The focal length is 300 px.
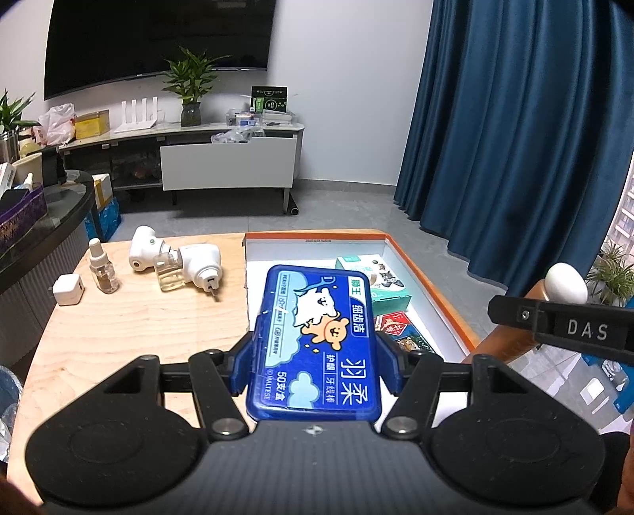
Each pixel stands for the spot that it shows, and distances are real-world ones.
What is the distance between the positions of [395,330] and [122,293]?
0.36 meters

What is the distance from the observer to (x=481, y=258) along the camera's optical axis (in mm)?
1169

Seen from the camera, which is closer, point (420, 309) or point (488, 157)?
point (420, 309)

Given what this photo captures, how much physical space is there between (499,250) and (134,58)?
2.05 m

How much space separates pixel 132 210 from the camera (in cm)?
135.2

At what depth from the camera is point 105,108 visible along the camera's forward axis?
1163 mm

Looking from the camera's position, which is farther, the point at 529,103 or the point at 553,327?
the point at 529,103

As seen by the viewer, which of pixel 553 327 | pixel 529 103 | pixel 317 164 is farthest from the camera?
pixel 317 164

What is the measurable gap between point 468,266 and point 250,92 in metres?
1.45

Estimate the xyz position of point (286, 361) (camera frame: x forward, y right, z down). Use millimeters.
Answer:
(123, -13, 39)

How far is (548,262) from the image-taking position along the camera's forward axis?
0.88m

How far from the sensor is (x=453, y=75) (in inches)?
46.28

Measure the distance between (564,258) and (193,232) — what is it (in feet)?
4.92

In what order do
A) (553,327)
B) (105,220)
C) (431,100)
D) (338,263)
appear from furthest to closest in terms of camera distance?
(431,100) > (105,220) > (338,263) > (553,327)

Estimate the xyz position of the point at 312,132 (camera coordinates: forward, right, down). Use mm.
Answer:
(1608, -33, -819)

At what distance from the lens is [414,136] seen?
5.039ft

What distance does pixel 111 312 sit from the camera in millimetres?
314

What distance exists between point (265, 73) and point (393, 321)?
1564 millimetres

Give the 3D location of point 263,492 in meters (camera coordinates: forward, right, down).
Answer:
(0.040, -0.009, 0.039)

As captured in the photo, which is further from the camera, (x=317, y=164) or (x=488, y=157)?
(x=317, y=164)

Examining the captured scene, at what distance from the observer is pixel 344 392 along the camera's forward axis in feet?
0.38

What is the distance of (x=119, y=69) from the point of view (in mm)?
1035

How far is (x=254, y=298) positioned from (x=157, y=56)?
1550 mm
